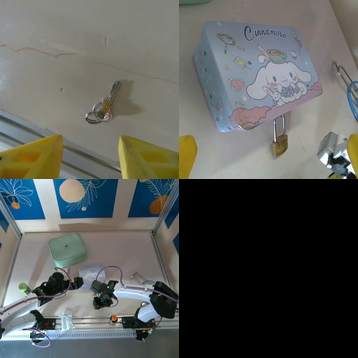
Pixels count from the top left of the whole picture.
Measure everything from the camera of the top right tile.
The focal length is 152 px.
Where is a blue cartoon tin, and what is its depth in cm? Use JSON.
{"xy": [256, 75], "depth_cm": 18.5}
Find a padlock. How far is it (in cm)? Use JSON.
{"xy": [280, 144], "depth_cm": 23.9}
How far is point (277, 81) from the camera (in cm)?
20.3
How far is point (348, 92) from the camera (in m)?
0.473
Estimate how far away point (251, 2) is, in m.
0.337
